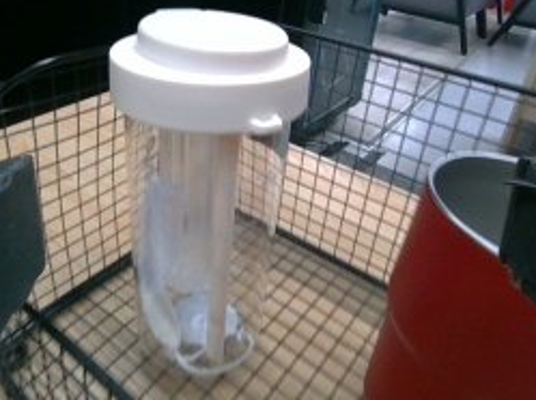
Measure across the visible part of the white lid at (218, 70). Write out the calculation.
Actual size ~ 7.7 cm
Edges: (110, 67), (308, 74)
Size in the image = sqrt((308 - 110)**2 + (74 - 67)**2) = 198 px
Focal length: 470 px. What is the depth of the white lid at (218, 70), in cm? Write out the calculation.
Depth = focal length * actual size / size in the image = 470 * 7.7 / 198 = 18.3 cm
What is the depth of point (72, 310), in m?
0.289
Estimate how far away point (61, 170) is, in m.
0.430
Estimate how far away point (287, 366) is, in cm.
26.1
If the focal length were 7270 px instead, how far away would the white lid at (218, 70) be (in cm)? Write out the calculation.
Depth = focal length * actual size / size in the image = 7270 * 7.7 / 198 = 282.7 cm
